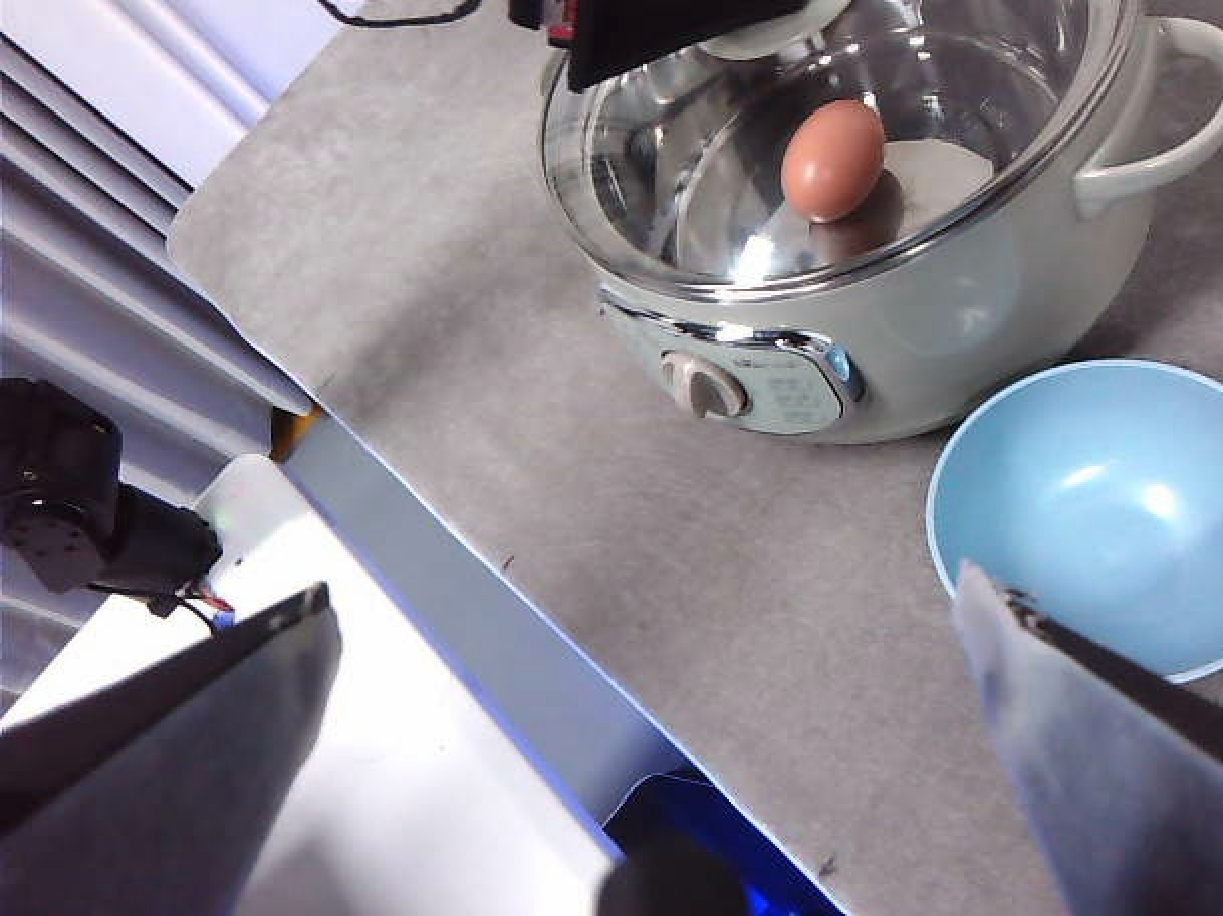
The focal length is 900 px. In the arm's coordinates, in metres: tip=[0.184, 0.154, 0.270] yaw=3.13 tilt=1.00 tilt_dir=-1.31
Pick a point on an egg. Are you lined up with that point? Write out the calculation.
Egg: at (832, 163)
Where the gripper would land if lowered vertically: (915, 858)
Offset right in the image ≈ 0.016 m (measured in the arm's xy plane; from this camera angle, the point appears left of the landing spot)
Offset up in the image ≈ 0.264 m
Image right, in the arm's axes = (cos(yaw), sin(yaw)) = (cos(3.13), sin(3.13)) = (-1.000, 0.012)
Image up, in the arm's axes = (-sin(yaw), cos(yaw)) = (-0.012, -1.000)
Move = offset right × image right + offset up × image up = 0.016 × (-1.000, 0.012) + 0.264 × (-0.012, -1.000) = (-0.019, -0.264) m
New position = tip + move = (0.184, 0.154) + (-0.019, -0.264) = (0.165, -0.110) m
Length of the move = √((-0.019)² + (-0.264)²) = 0.265 m
Lined up (within 0.02 m)? 0.265 ≥ 0.02, so no
